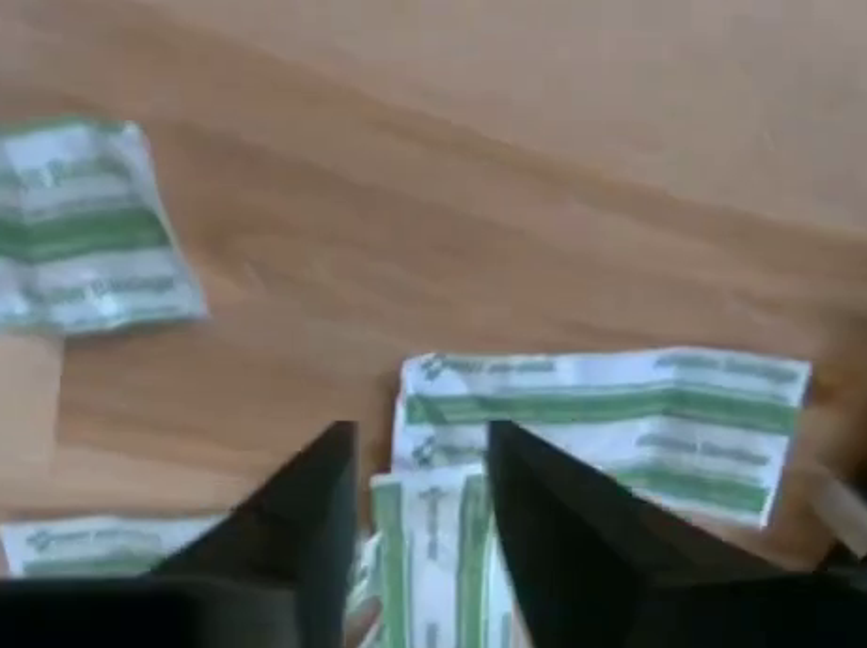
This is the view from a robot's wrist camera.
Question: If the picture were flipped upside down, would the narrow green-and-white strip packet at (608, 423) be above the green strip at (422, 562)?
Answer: no

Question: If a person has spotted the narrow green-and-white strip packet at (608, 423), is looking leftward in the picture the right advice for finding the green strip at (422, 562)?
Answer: yes

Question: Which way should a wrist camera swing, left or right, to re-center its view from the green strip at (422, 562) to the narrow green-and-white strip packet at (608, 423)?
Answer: right

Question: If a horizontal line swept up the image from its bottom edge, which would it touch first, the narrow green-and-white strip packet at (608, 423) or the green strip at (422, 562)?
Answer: the green strip

